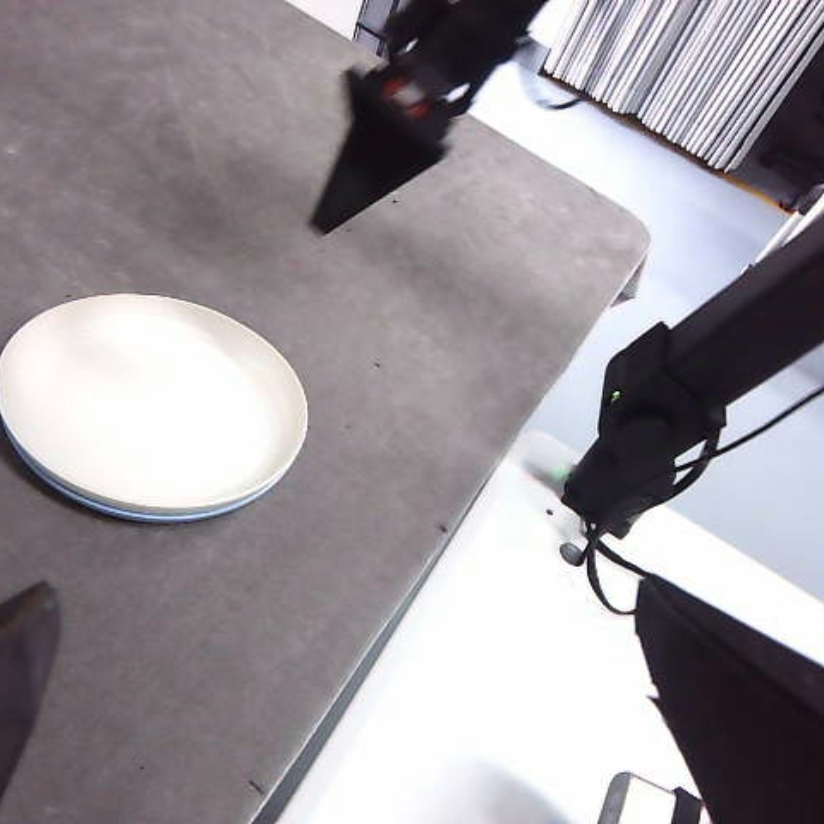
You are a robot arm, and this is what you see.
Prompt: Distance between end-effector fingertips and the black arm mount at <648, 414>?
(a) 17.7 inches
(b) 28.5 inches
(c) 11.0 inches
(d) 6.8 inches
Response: (a)

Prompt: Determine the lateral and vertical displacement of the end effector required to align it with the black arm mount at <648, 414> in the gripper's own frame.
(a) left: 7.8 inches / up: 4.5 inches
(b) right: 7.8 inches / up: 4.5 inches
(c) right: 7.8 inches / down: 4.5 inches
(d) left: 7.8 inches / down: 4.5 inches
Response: (c)

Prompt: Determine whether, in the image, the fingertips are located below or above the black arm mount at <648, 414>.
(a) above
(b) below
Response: (b)

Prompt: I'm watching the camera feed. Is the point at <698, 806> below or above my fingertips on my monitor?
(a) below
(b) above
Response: (a)

